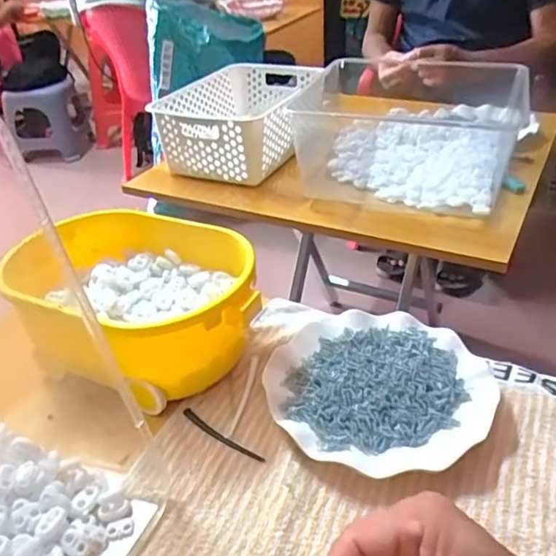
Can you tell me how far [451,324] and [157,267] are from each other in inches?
39.26

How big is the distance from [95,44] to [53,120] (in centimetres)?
58.0

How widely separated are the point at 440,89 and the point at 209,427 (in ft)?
3.400

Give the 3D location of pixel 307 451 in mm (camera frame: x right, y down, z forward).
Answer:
(22, 130, 421)

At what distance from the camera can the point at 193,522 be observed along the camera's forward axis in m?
0.397

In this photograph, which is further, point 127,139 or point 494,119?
point 127,139

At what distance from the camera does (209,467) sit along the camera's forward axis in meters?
0.435

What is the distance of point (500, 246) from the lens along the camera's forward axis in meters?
0.706

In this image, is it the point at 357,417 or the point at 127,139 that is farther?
the point at 127,139

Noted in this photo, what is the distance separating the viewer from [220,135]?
0.829m

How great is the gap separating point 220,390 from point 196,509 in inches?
4.66

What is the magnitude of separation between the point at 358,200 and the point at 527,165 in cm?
30.3

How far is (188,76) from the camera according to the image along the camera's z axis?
159.6 centimetres

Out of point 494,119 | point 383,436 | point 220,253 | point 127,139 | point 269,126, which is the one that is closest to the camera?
point 383,436

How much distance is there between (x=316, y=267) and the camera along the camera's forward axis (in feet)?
4.453

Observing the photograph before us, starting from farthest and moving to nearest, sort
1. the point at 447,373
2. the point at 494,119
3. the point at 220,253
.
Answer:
the point at 494,119 > the point at 220,253 > the point at 447,373

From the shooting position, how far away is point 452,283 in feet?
4.678

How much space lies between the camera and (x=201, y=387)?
1.603ft

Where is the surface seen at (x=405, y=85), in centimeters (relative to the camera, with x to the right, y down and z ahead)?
(28.8, -43.4, 126.2)

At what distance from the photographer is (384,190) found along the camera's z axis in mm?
824

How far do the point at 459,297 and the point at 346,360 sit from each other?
39.09 inches

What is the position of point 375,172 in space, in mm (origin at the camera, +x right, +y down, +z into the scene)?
(148, -161, 857)
